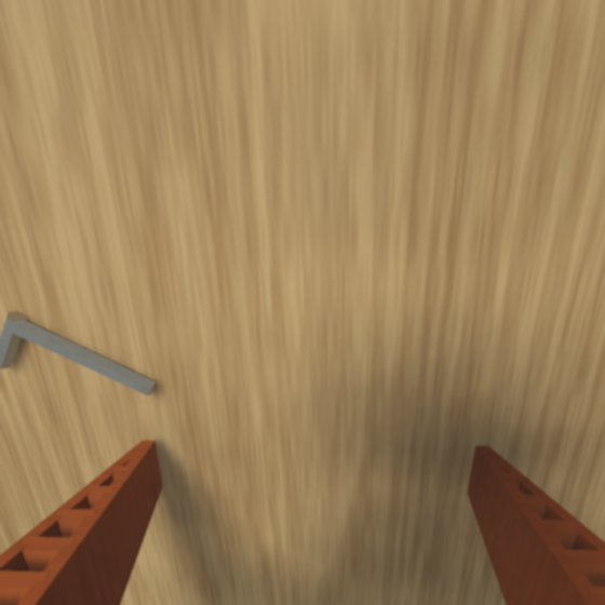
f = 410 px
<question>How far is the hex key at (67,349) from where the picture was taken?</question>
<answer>4 inches.</answer>
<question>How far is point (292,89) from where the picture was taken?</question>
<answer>3 inches.</answer>
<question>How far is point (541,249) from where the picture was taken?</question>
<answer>4 inches.</answer>
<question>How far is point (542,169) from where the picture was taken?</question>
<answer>4 inches.</answer>
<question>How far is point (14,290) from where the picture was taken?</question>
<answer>4 inches.</answer>
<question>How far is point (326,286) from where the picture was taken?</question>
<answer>4 inches.</answer>
